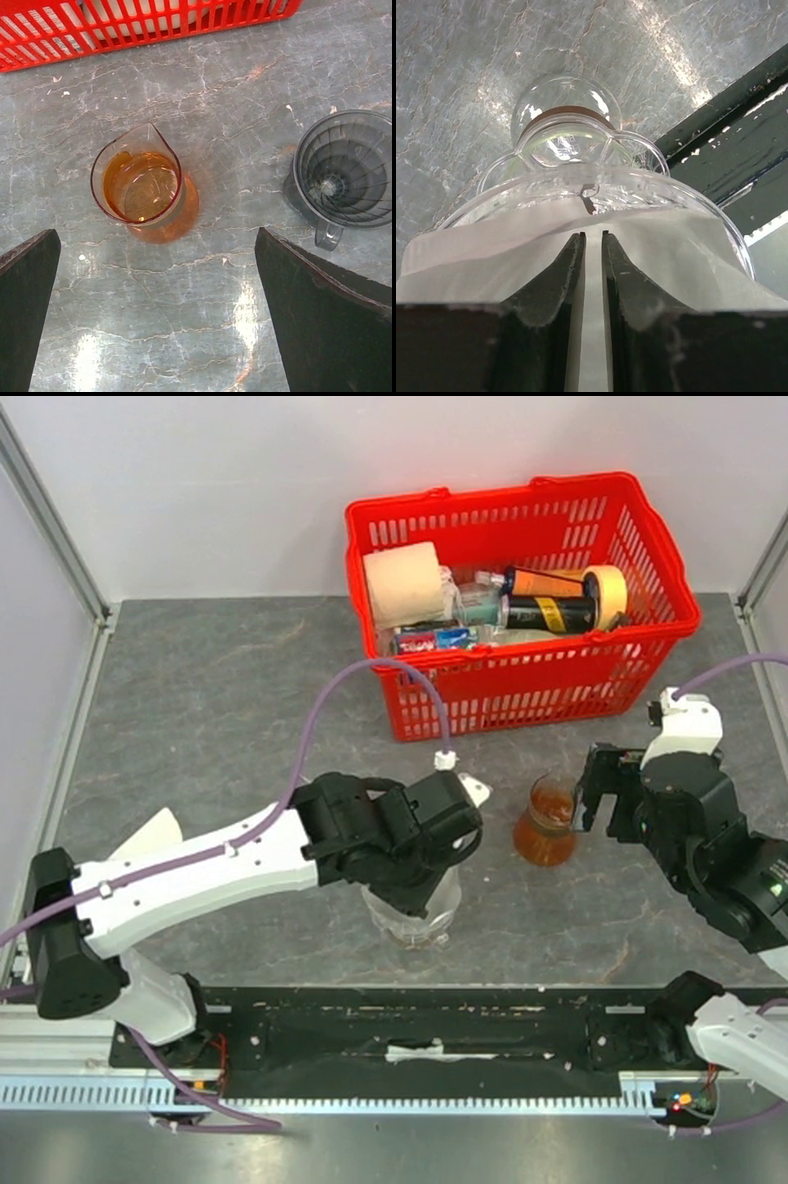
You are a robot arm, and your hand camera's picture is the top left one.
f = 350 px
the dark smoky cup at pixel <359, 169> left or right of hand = right
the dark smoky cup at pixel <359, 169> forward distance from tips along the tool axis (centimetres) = 15.5
